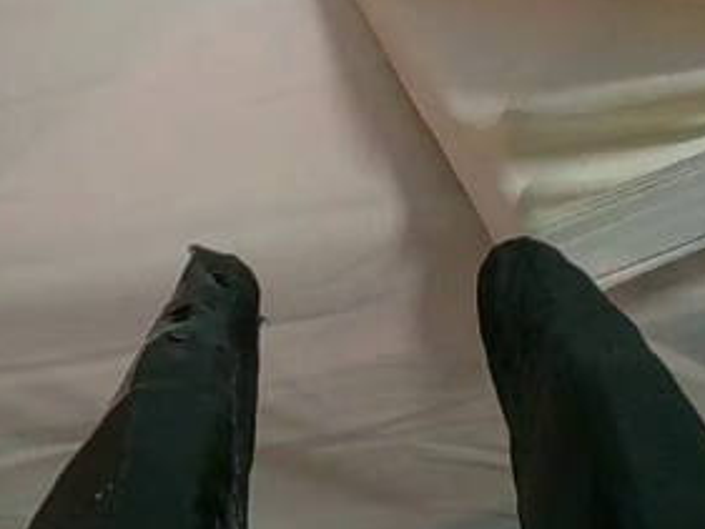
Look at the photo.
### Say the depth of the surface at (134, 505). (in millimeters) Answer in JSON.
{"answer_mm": 69}

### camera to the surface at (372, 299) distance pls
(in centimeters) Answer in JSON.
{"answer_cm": 24.1}

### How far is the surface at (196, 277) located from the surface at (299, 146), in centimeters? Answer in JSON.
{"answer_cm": 14.5}

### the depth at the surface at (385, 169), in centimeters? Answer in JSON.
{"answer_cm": 23.9}

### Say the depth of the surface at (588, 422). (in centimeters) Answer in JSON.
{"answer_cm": 8.0}

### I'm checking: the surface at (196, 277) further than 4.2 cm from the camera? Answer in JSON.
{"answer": true}

